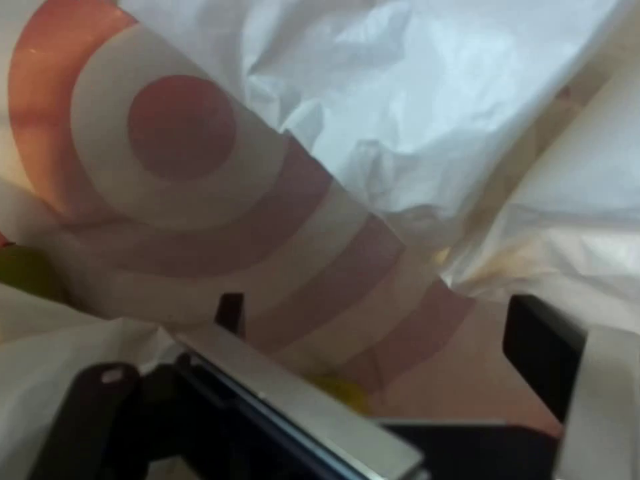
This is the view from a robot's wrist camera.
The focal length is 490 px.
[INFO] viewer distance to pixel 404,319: 9 inches
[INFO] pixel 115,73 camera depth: 8 inches
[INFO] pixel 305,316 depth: 9 inches
